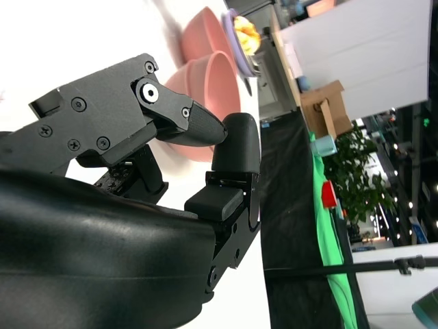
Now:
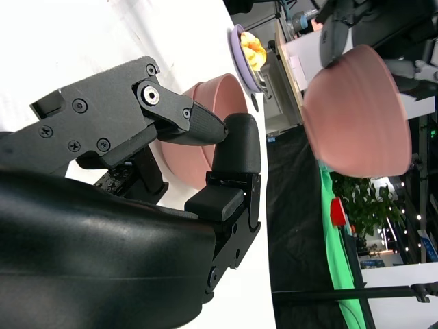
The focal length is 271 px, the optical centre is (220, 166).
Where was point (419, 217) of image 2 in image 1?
[410, 204]
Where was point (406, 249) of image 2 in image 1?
[398, 236]
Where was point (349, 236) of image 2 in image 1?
[340, 219]
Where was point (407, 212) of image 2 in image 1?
[399, 199]
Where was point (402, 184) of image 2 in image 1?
[395, 172]
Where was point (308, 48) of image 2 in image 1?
[304, 35]
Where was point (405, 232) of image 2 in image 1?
[397, 219]
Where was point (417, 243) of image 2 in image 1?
[408, 230]
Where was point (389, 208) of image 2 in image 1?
[381, 195]
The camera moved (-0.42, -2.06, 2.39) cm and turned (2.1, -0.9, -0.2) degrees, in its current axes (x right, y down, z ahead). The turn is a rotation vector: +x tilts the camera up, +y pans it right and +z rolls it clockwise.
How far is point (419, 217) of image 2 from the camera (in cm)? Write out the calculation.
Same point in image 1: (410, 204)
Lens distortion: small
Without the rotation = (410, 204) rotated by (-2.1, 0.9, 0.2) degrees = (417, 215)
Disparity in x = 417 - 419 = -2 px, too small to triangulate
Depth: about 447.7 cm
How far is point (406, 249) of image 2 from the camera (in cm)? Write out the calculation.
Same point in image 1: (398, 236)
Lens distortion: small
Without the rotation = (398, 236) rotated by (-2.1, 0.9, 0.2) degrees = (406, 248)
Disparity in y = 248 - 249 = -1 px, too small to triangulate
Depth: about 443.0 cm
